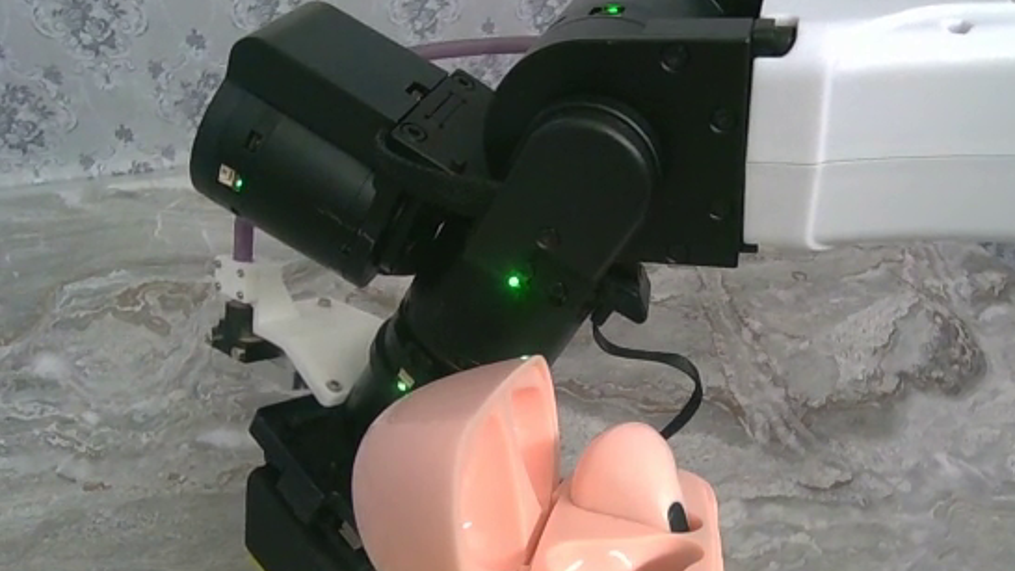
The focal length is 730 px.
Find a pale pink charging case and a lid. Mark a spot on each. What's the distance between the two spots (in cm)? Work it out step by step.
Pale pink charging case: pixel (473, 529), depth: about 6.6 cm
Lid: pixel (456, 464), depth: about 6.4 cm
Difference in the image plane: about 0.6 cm
Depth difference = 6.6 - 6.4 = 0.2 cm
Distance = sqrt(difference in the image plane^2 + depth difference^2) = sqrt(0.6^2 + 0.2^2) = 0.6 cm
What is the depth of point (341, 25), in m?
0.215
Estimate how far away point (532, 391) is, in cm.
9.1
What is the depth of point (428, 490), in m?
0.064
